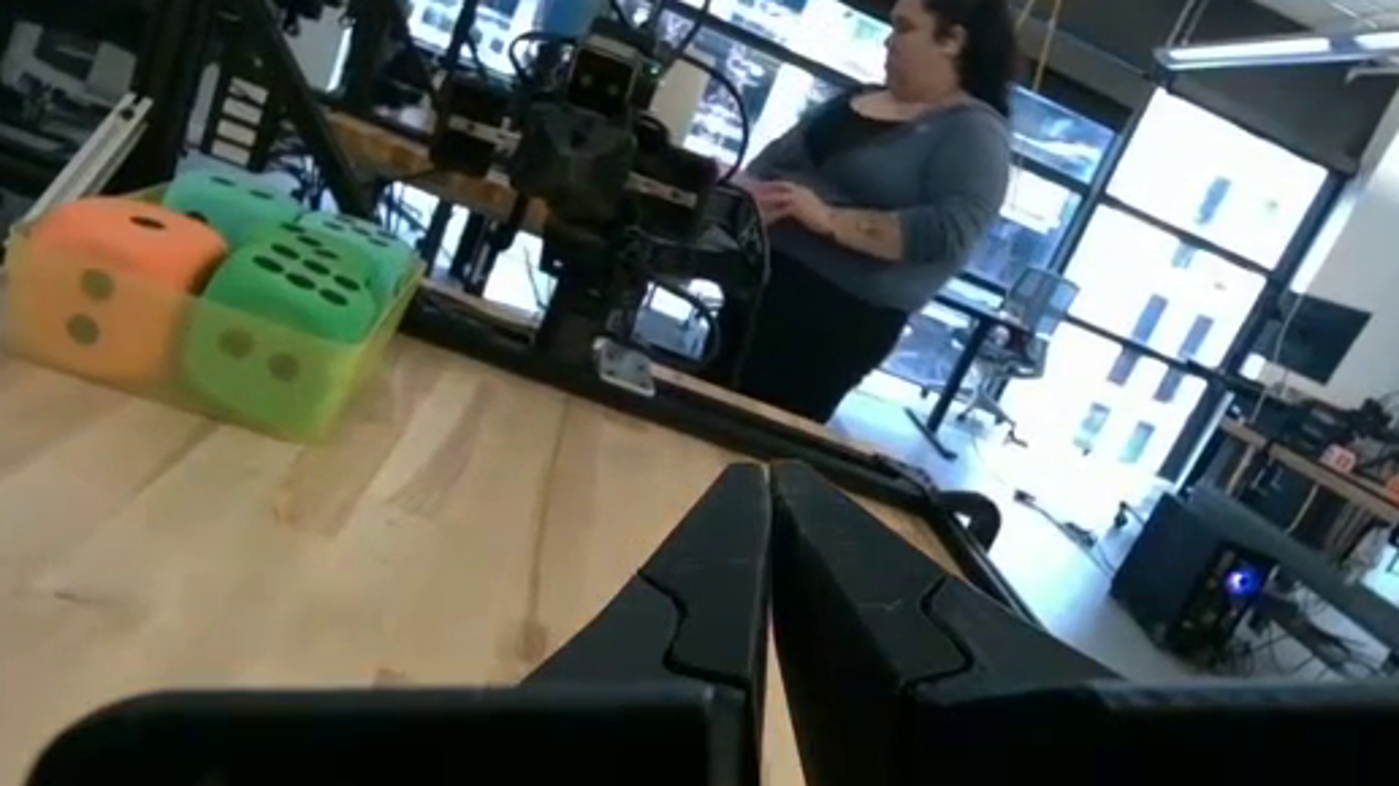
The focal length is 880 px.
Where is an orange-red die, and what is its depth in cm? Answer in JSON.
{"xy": [123, 256], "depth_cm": 45.0}
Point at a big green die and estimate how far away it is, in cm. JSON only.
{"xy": [364, 242], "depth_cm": 63.0}
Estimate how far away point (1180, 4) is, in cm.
466.9
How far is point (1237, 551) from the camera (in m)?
3.111
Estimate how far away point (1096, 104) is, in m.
4.800
